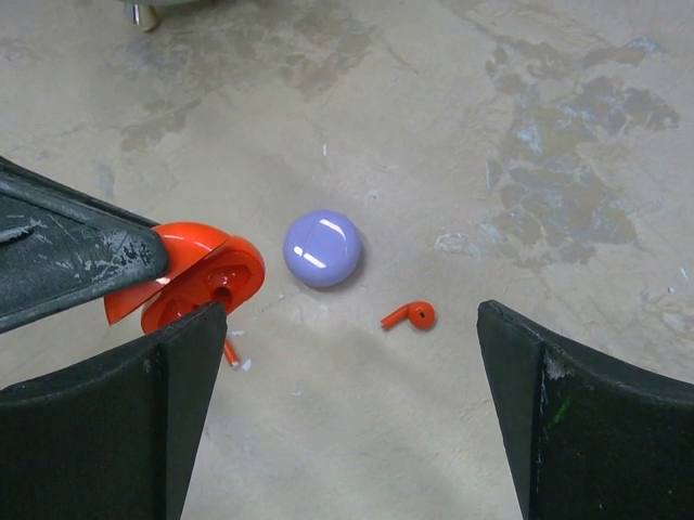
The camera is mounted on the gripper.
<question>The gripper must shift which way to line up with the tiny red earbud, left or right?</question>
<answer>right</answer>
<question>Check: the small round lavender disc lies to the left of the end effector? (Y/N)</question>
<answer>Y</answer>
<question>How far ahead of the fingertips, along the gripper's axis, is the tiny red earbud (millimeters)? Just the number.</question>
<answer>53</answer>
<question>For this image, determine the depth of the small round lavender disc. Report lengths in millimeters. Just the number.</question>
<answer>262</answer>
